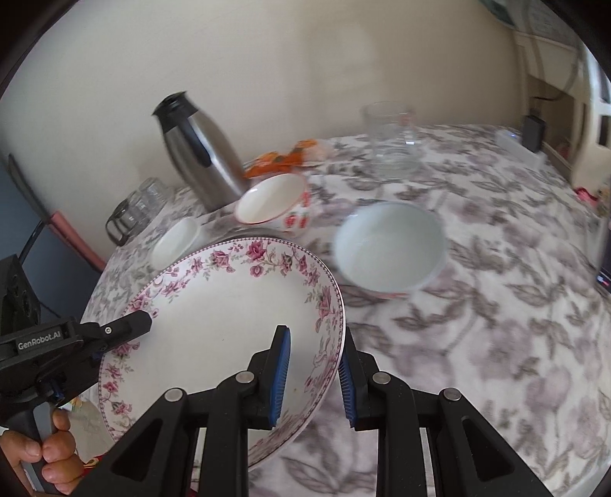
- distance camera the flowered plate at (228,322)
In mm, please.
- 163 mm
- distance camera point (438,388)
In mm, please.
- 155 mm
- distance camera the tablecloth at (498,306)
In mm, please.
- 177 mm
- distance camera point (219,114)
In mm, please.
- 545 mm
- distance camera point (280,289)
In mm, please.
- 162 mm
